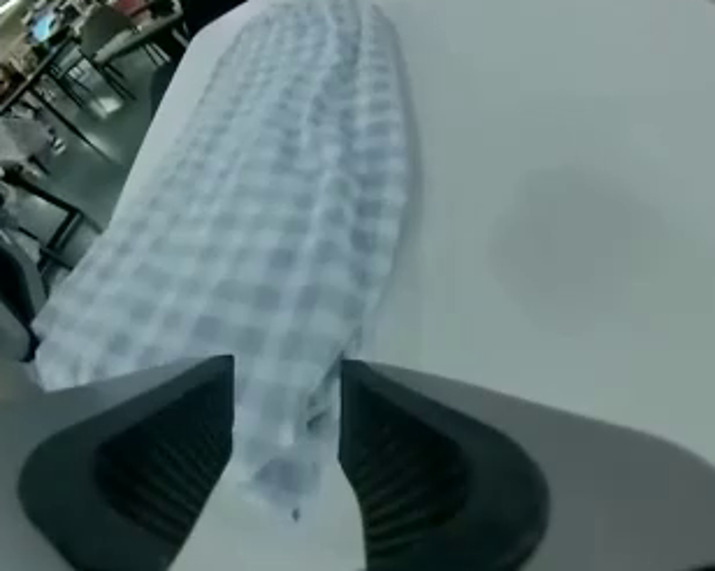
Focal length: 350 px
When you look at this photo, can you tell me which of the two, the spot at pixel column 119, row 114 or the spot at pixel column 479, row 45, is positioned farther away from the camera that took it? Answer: The spot at pixel column 119, row 114
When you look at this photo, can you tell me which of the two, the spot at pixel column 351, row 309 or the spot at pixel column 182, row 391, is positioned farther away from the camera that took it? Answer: The spot at pixel column 351, row 309
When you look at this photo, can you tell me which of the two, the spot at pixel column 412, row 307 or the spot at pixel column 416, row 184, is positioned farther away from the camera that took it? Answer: The spot at pixel column 416, row 184
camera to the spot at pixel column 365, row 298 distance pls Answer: Roughly 185 mm
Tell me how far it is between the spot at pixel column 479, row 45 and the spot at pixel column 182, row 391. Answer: Roughly 303 mm
